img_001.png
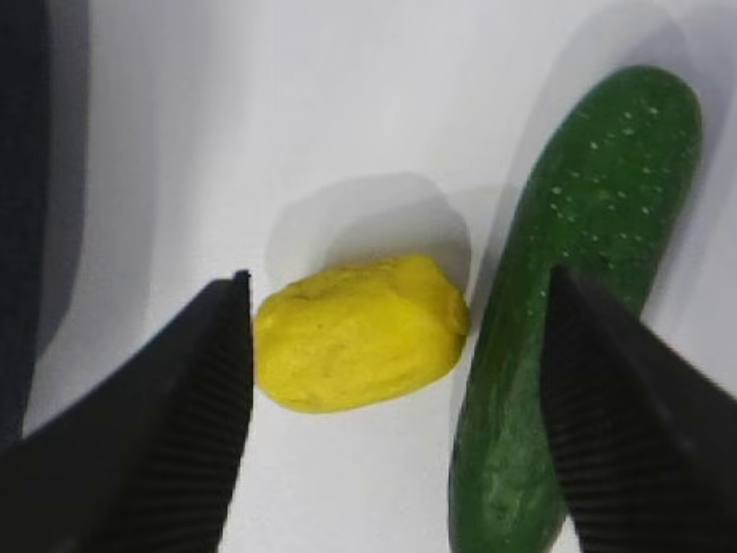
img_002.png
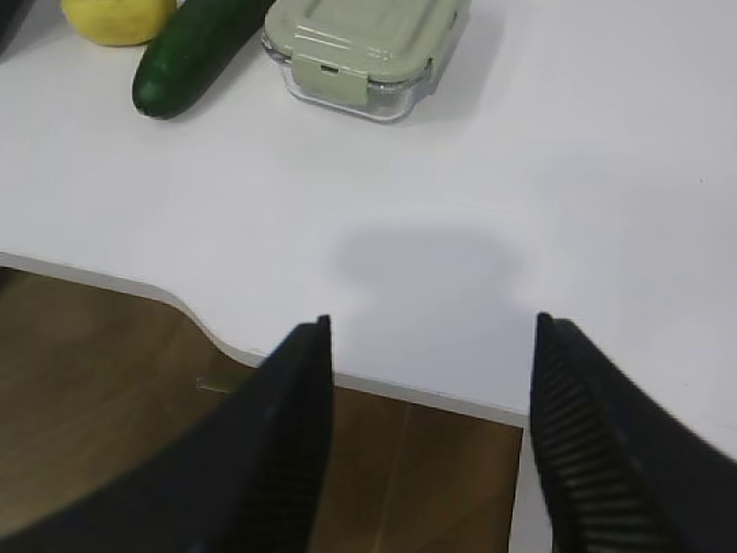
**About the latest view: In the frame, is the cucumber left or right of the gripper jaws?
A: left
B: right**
A

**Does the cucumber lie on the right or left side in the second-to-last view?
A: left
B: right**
B

